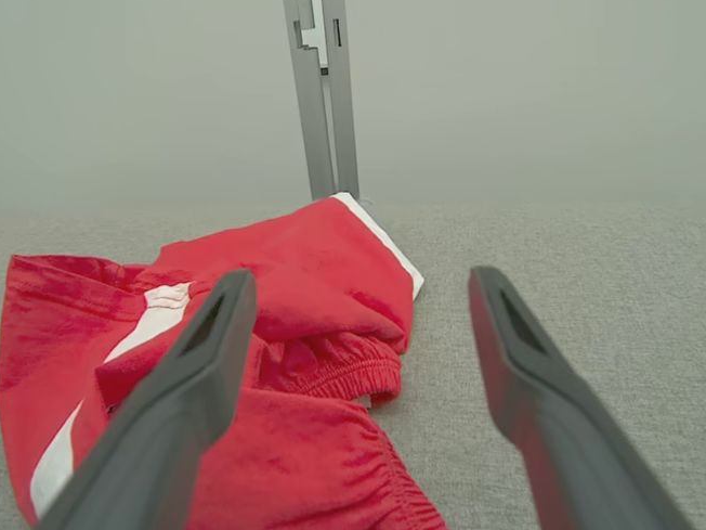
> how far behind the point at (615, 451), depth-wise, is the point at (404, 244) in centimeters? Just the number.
34.4
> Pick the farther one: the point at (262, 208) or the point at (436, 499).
point at (262, 208)
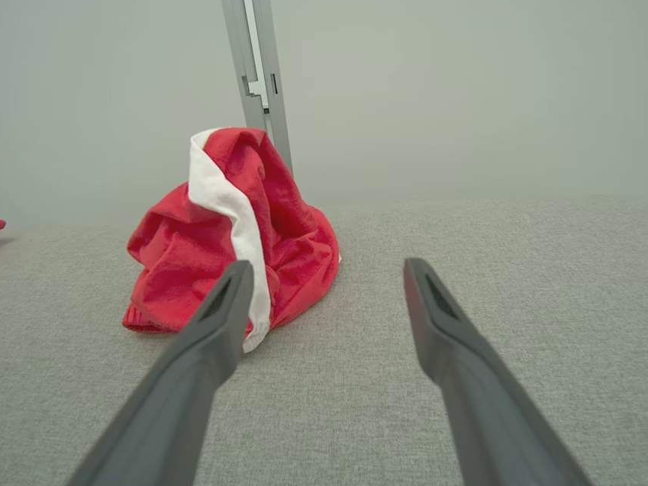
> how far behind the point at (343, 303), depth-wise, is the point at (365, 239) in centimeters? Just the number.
8.6
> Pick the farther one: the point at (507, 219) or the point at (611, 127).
point at (611, 127)
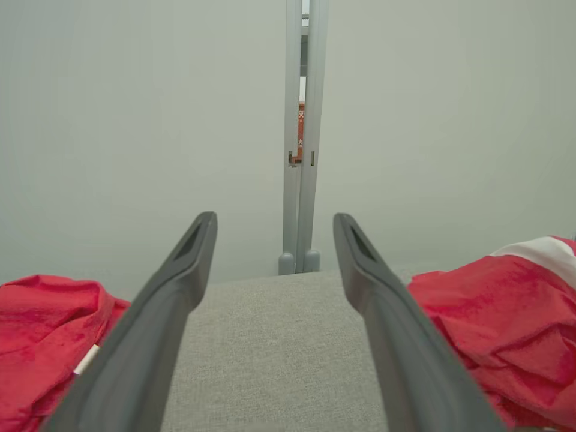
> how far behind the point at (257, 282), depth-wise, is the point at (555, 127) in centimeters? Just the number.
37.3
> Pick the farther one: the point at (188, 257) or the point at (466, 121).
point at (466, 121)
